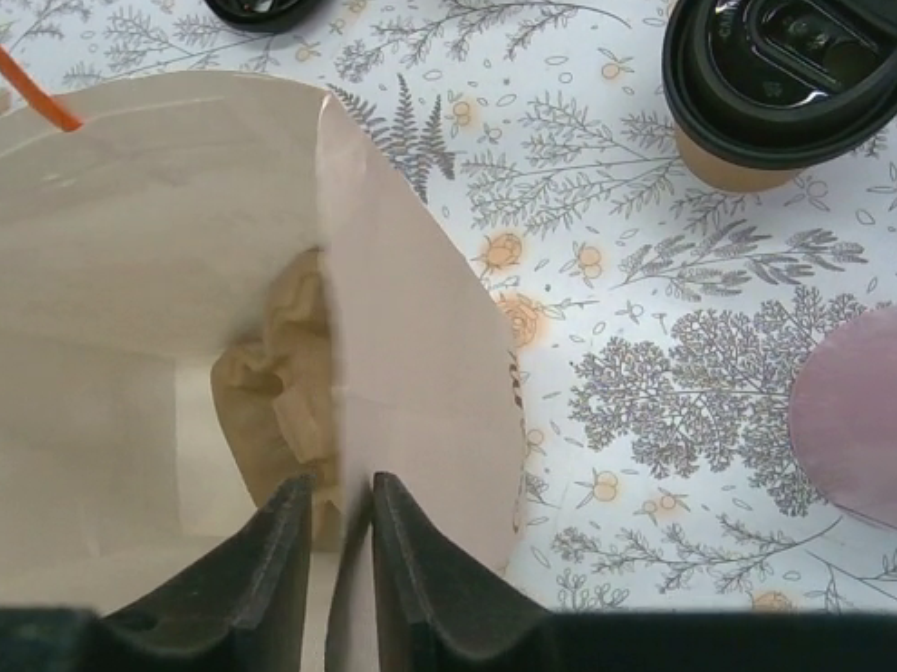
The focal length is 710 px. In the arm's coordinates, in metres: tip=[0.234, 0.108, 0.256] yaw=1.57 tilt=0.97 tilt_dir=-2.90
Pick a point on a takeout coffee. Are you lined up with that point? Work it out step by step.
Takeout coffee: at (800, 49)
Spot straight below the gripper: (503, 460)
Gap right in the picture ≈ 0.120 m
Gap up in the picture ≈ 0.148 m
Picture right, in the arm's axes = (cos(yaw), sin(yaw)) = (cos(1.57), sin(1.57)) = (0.001, 1.000)
Picture up, in the arm's axes = (-sin(yaw), cos(yaw)) = (-1.000, 0.001)
Move = gap right * picture right + gap up * picture up = 0.120 * (0.001, 1.000) + 0.148 * (-1.000, 0.001) = (-0.148, 0.120) m
New position = tip + move = (0.234, 0.108) + (-0.148, 0.120) = (0.086, 0.228) m
Length of the move = sqrt((-0.148)^2 + 0.120^2) = 0.191 m
Lined up (within 0.02 m)? 0.191 >= 0.02, so no
